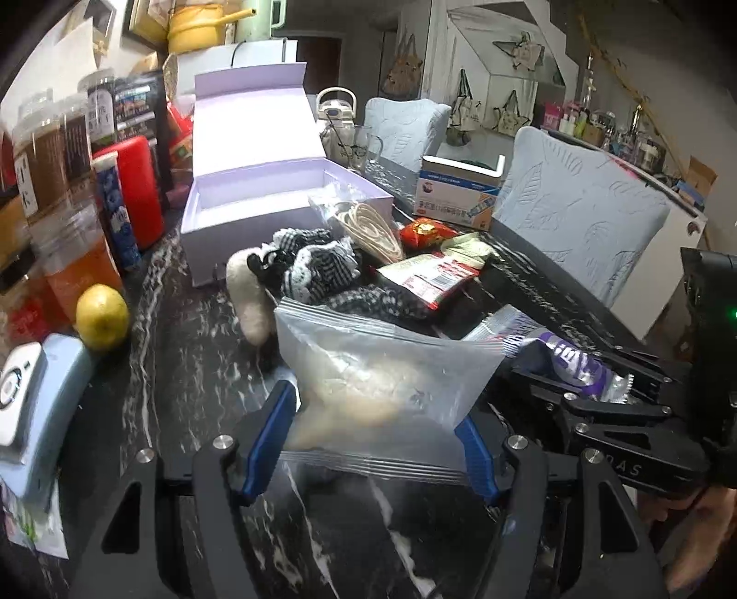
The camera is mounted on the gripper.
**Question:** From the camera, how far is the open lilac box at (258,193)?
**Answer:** 16.2 in

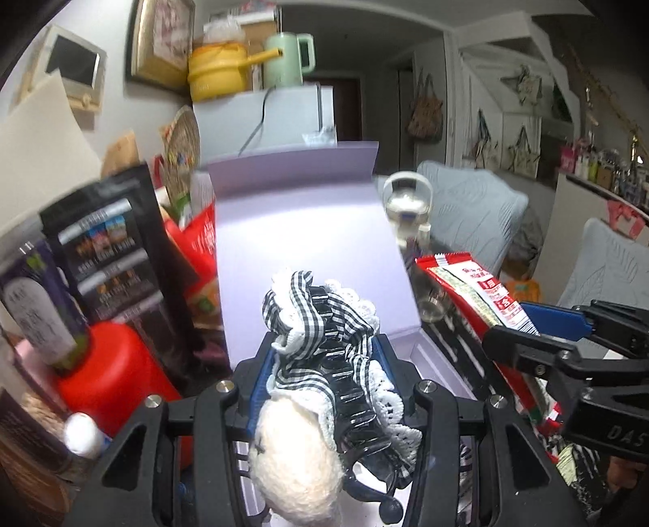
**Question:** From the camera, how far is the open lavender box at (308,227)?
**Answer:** 11.8 in

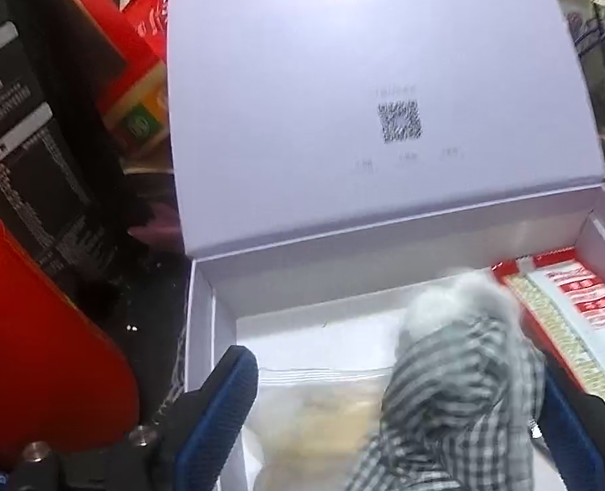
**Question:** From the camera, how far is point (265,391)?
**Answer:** 7.9 in

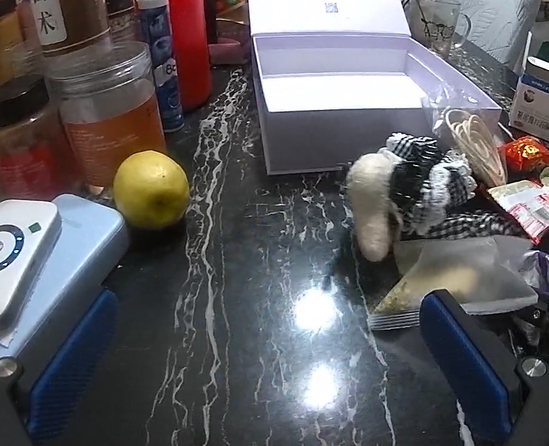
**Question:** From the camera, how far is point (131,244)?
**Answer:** 9.7 in

